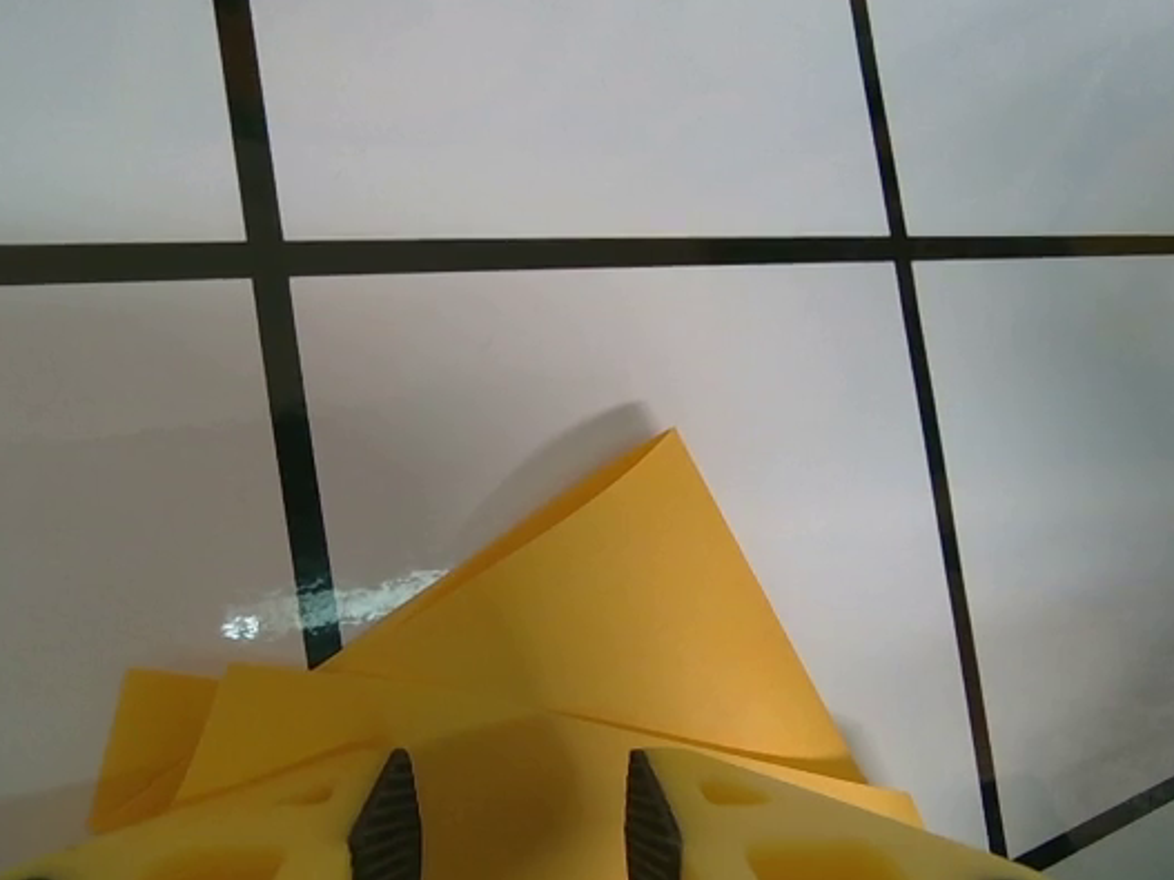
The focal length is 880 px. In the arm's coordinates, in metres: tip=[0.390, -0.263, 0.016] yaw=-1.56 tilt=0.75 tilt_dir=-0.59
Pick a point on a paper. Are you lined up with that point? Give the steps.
Paper: pixel (620, 598)
Where the gripper would land if lowered vertically: (504, 781)
Offset right in the image ≈ 0.016 m
Offset up in the image ≈ 0.020 m
Image right, in the arm's axes = (cos(yaw), sin(yaw)) = (cos(-1.56), sin(-1.56)) = (0.011, -1.000)
Image up, in the arm's axes = (-sin(yaw), cos(yaw)) = (1.000, 0.011)
Move = offset right * image right + offset up * image up = 0.016 * (0.011, -1.000) + 0.020 * (1.000, 0.011) = (0.020, -0.016) m
Goal = tip + move = (0.390, -0.263) + (0.020, -0.016) = (0.410, -0.279) m
Distance to move = sqrt(0.020^2 + (-0.016)^2) = 0.026 m
Lined up (within 0.02 m)? 0.026 >= 0.02, so no
